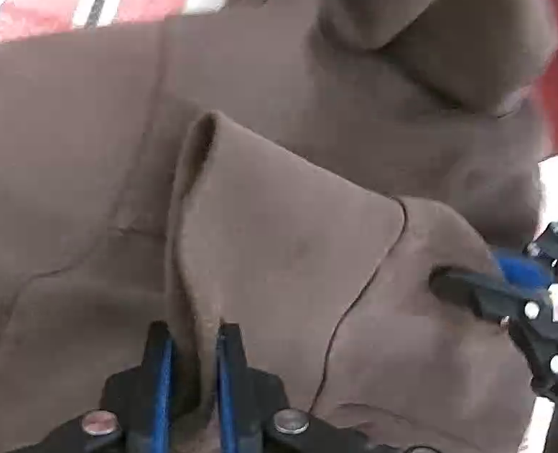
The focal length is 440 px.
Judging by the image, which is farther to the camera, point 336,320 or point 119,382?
point 336,320

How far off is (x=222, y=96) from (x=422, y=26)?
12.1 centimetres

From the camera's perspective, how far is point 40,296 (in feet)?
0.41

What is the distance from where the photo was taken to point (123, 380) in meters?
0.09

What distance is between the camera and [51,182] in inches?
4.96

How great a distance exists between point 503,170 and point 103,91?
0.746 ft

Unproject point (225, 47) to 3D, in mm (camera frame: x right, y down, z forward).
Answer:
(-20, -74, 170)

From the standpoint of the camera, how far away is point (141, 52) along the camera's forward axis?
0.15 metres

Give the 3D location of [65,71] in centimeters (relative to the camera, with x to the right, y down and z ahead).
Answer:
(-7.0, -5.4, 13.0)

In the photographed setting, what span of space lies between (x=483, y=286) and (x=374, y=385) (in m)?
0.07

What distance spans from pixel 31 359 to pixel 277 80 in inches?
5.78

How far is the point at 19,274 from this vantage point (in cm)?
12.0

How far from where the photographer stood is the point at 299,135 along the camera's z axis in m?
0.19

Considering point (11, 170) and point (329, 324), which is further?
point (329, 324)

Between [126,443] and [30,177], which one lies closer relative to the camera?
[126,443]

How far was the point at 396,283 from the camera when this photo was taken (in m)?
0.19

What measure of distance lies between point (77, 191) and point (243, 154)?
0.06m

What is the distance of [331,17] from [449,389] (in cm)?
19.0

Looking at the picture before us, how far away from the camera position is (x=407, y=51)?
8.69 inches

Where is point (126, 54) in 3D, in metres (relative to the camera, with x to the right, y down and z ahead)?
(-0.054, -0.064, 0.145)

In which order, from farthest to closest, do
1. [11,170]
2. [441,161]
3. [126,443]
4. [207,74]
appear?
[441,161]
[207,74]
[11,170]
[126,443]

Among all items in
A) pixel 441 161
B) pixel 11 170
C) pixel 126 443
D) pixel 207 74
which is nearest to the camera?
pixel 126 443

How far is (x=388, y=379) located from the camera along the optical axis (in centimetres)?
18.9
